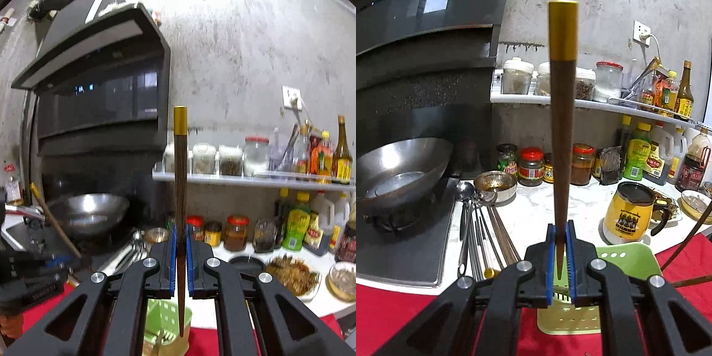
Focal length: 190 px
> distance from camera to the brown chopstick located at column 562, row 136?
56 mm
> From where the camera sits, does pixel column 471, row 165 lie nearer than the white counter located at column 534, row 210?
No
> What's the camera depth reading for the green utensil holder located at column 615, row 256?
231 mm
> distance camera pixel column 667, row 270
298 mm
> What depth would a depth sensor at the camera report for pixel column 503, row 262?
345 mm
